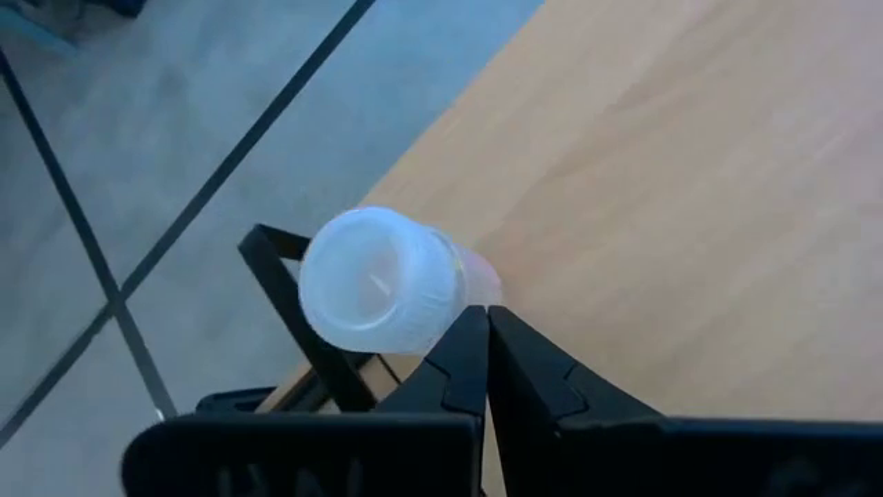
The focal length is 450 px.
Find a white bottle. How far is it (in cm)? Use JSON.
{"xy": [393, 280], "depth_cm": 10.4}
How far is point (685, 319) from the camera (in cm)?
12.4
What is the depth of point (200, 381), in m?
1.480
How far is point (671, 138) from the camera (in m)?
0.135
